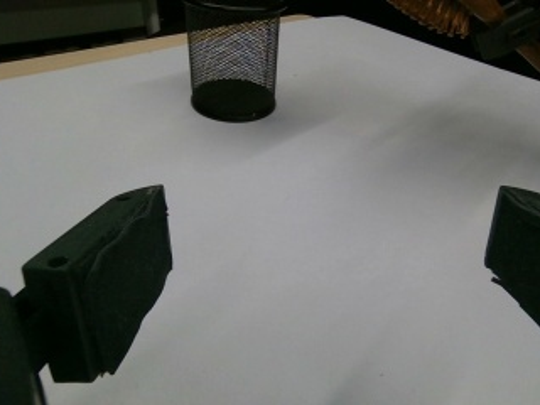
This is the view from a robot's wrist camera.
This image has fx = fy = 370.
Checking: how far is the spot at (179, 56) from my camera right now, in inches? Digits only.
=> 18.0
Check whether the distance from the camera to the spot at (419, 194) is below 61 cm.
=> yep
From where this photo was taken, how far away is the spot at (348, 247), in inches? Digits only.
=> 9.2
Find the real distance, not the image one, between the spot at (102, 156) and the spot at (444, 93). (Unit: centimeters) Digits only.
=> 38.8
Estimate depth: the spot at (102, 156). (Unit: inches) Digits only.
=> 11.5
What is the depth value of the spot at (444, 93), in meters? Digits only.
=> 0.437
